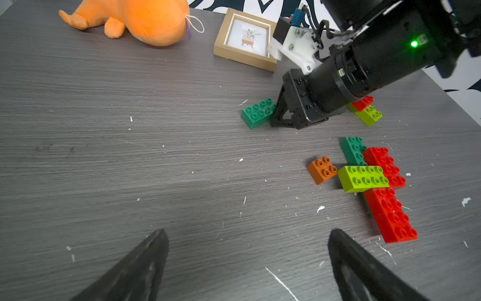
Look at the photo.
Side to side, the width of the loose orange-brown square brick at 322,170 is about 3.8 cm.
The estimated width of the lime brick at 363,178 is 3.6 cm.
From the viewpoint of this photo, the loose orange-brown square brick at 322,170 is 25.8 cm away.
The estimated depth of the dark green lego brick at 257,113 from the camera is 29.1 cm.
Along its longest axis, the lime brick at 363,178 measures 6.7 cm.
The distance separating the lime brick at 363,178 and the loose orange-brown square brick at 322,170 is roughly 5.5 cm.
